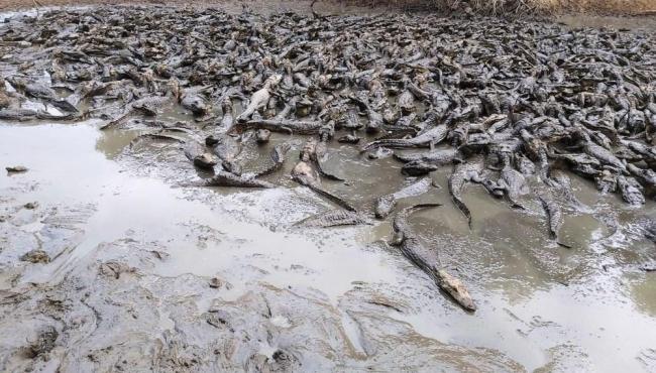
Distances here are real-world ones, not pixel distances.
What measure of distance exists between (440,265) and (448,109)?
4.09 m

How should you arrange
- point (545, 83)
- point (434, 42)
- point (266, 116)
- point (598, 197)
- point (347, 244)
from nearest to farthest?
point (347, 244)
point (598, 197)
point (266, 116)
point (545, 83)
point (434, 42)

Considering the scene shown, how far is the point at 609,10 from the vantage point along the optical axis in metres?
16.1

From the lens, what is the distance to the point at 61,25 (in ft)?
41.3

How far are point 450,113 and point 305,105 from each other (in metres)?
2.16

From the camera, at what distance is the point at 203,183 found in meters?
5.28

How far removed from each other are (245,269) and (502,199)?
2848 mm

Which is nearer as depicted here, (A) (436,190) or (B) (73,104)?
(A) (436,190)

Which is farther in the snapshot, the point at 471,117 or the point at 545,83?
the point at 545,83

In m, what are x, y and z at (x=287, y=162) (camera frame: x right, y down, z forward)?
(-0.49, -0.29, 5.93)

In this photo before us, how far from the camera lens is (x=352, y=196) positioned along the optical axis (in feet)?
17.1

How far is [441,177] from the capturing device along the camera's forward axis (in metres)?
5.68

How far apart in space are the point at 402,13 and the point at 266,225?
534 inches

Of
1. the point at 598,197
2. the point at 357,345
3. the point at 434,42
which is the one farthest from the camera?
the point at 434,42

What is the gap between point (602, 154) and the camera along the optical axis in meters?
6.02

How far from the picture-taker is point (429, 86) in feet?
29.7

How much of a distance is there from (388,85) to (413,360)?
6.53 m

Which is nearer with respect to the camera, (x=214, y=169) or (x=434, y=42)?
(x=214, y=169)

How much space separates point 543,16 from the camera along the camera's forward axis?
15.8 metres

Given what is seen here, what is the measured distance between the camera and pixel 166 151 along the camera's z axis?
6.09m

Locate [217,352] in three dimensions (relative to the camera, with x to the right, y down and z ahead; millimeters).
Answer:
(-705, 1059, 3133)

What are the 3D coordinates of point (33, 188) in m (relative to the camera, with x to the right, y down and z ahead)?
(-3.06, 0.02, 5.11)

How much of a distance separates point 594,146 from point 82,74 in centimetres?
830
